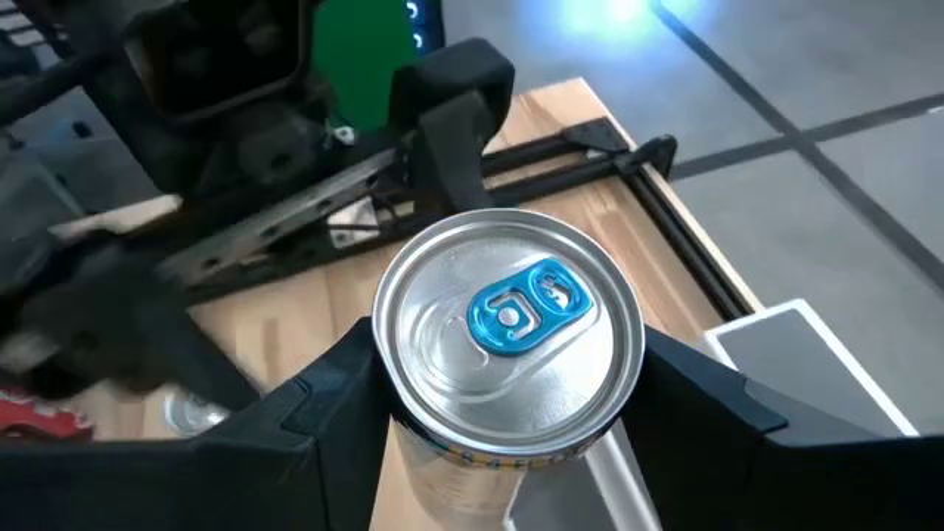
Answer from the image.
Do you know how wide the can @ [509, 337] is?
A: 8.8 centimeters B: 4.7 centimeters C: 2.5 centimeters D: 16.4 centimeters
B
